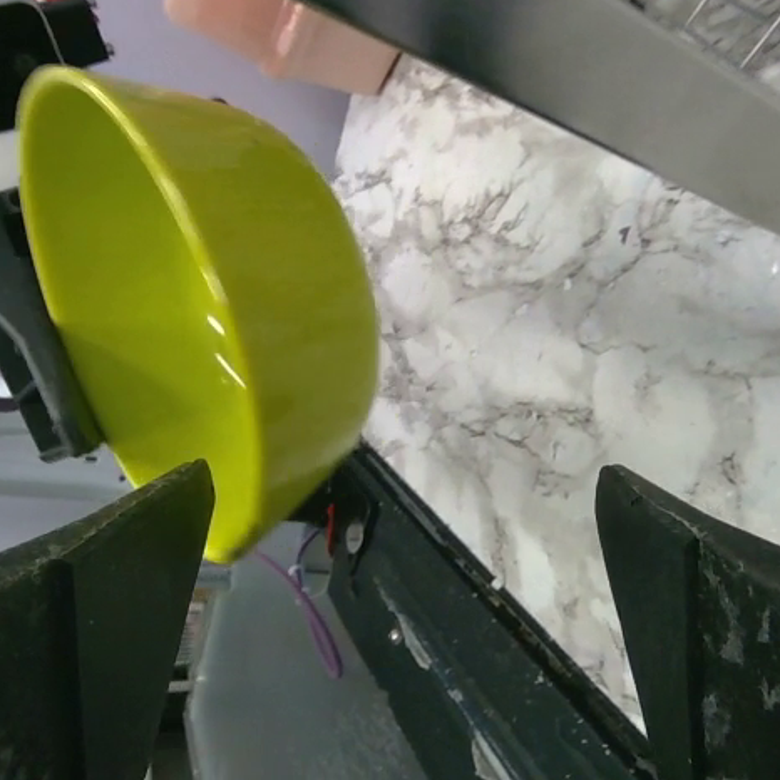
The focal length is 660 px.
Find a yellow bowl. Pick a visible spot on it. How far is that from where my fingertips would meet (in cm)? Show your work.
Where the fingertips would meet: pixel (401, 477), depth ≈ 14.9 cm
Yellow bowl: pixel (181, 332), depth ≈ 19.9 cm
Forward = object depth - fingertip depth = 19.9 - 14.9 = 5.0 cm
Right of the fingertips ≈ -6.9 cm
Down from the fingertips ≈ -3.7 cm
Distance = √(forward² + right² + down²) = √(5.0² + (-6.9)² + (-3.7)²) = 9.3 cm
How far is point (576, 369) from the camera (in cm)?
35.9
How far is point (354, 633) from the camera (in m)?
0.541
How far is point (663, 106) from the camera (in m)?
0.107
